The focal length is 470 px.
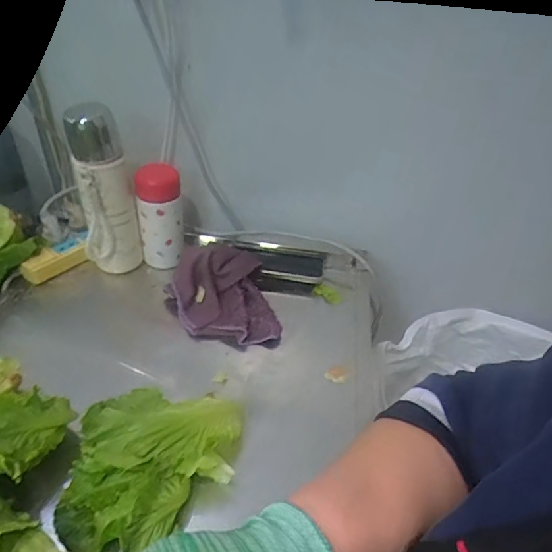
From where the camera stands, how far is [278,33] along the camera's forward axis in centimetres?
67.6

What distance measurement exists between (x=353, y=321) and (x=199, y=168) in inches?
13.49

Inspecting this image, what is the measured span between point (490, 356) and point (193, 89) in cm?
65.2

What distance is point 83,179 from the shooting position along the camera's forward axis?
0.616 m

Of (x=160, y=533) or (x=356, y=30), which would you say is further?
(x=356, y=30)

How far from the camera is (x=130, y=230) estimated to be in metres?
0.709

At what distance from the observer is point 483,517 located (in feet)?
0.732

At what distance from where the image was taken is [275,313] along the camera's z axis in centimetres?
68.8

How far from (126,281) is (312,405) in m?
0.370

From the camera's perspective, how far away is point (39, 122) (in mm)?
731

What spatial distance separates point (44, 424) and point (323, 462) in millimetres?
322

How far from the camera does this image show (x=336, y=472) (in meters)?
0.276

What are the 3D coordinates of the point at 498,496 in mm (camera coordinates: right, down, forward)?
(105, 105, 222)

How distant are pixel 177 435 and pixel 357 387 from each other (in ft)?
0.802

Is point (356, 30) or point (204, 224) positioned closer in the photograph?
point (356, 30)

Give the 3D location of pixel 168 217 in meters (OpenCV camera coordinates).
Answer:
(-0.161, -0.088, 0.704)

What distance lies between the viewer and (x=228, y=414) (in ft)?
1.743

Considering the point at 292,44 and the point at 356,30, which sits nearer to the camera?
the point at 356,30

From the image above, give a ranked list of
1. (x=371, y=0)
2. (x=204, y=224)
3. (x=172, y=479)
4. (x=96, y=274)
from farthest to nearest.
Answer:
(x=204, y=224), (x=96, y=274), (x=172, y=479), (x=371, y=0)

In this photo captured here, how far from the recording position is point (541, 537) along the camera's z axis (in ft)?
0.659

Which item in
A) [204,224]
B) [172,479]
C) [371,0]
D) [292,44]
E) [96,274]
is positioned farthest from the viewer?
[204,224]

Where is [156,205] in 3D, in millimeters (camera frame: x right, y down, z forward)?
(-176, -103, 687)

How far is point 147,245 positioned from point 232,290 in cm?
16.1
